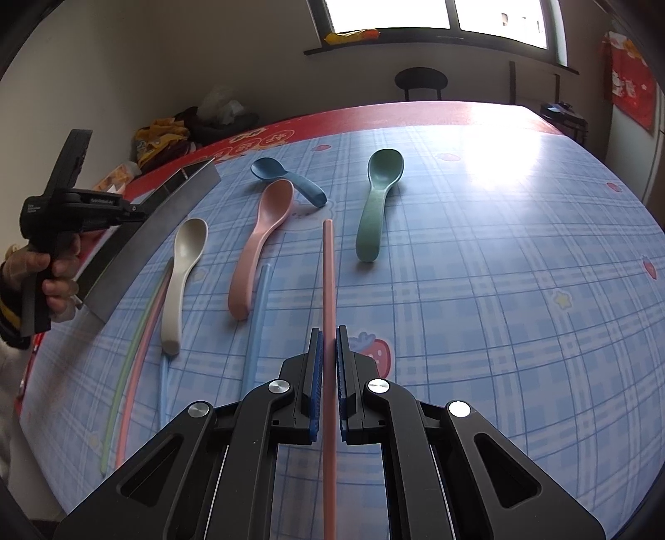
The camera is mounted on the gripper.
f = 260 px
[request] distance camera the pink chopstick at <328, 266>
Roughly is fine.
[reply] 16 centimeters
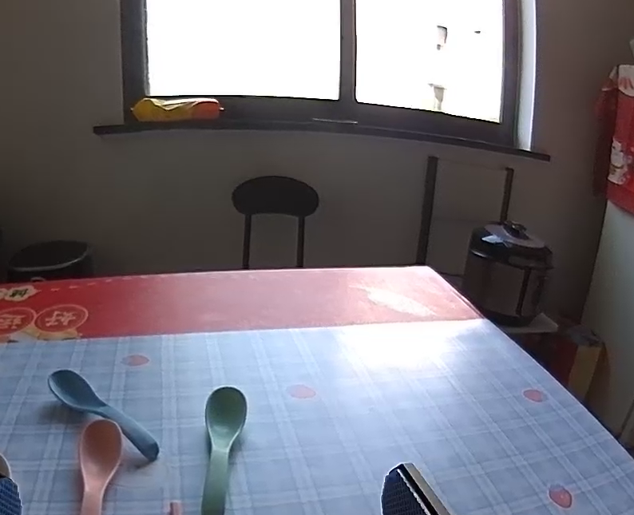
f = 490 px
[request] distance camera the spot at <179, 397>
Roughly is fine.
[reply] 44 centimeters
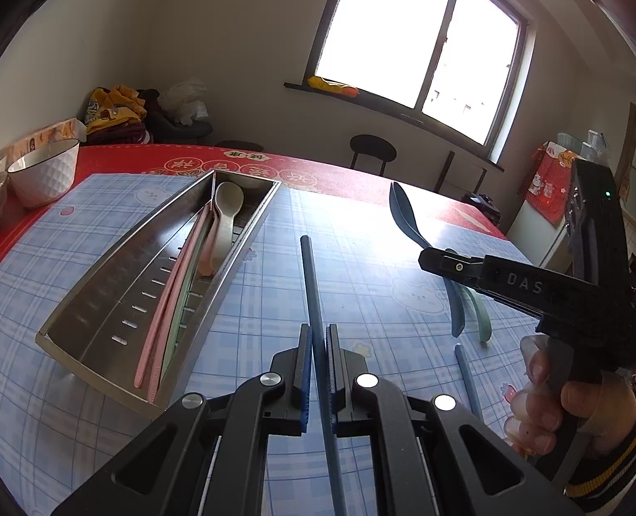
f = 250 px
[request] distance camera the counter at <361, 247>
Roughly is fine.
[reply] 31 centimeters
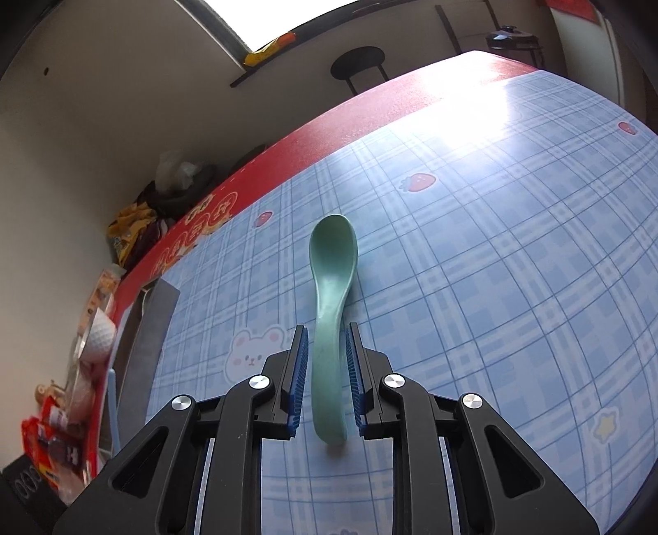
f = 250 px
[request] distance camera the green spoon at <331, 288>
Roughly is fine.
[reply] 16 centimeters
